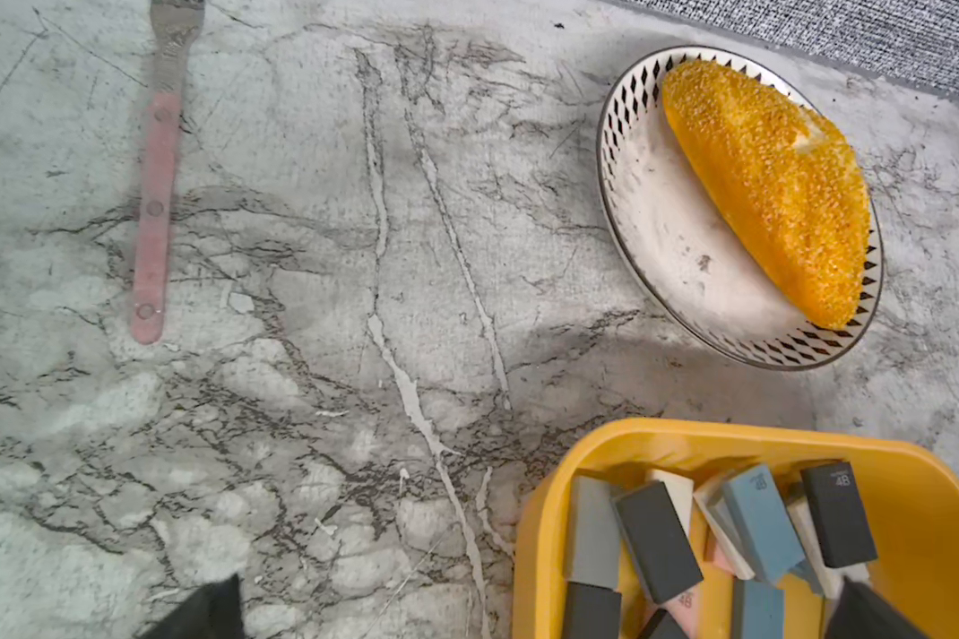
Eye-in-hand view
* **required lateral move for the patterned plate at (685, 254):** right
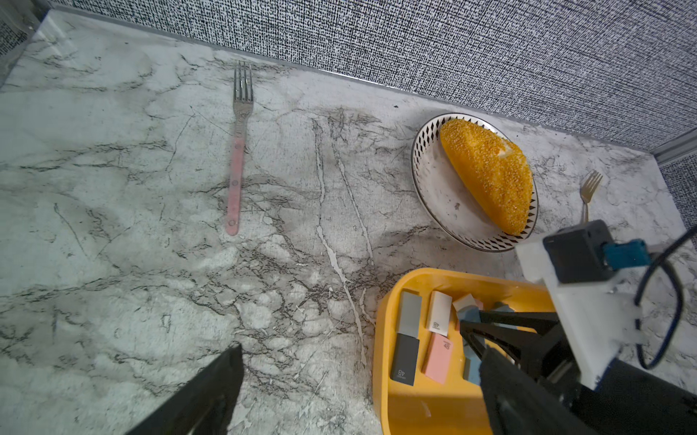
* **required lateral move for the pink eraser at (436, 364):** right
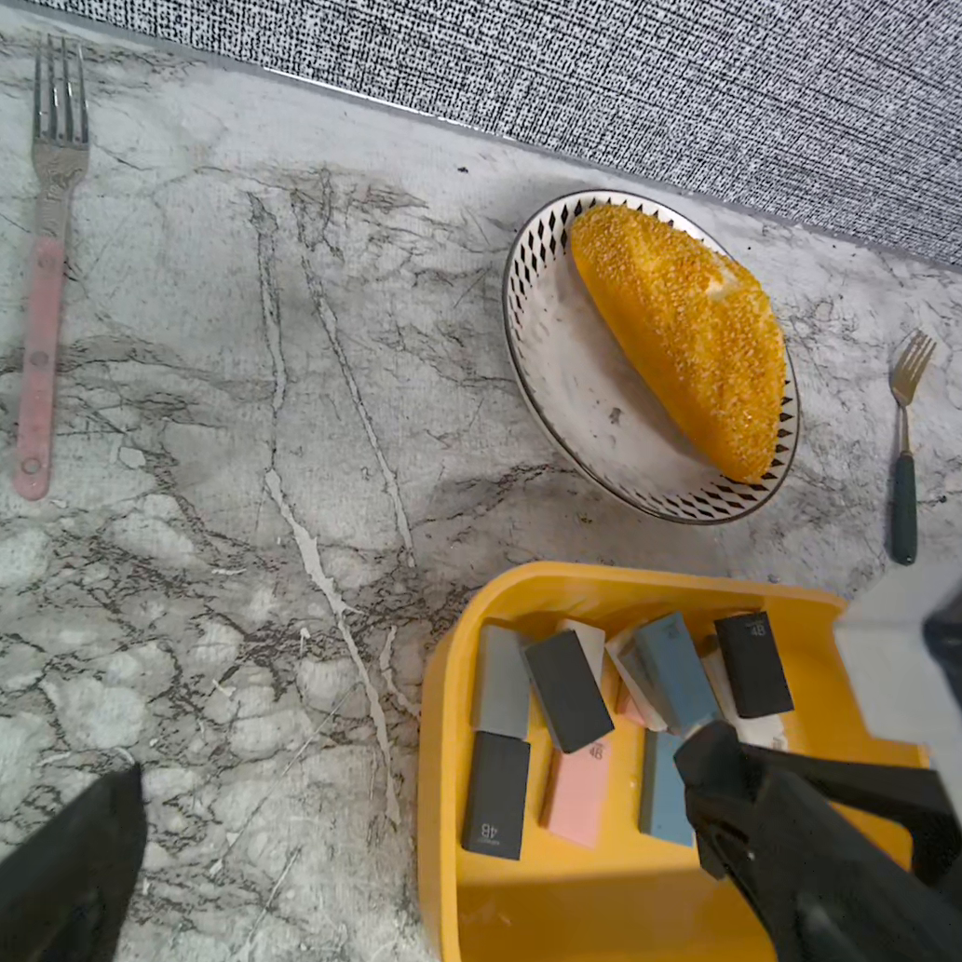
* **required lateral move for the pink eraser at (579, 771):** right
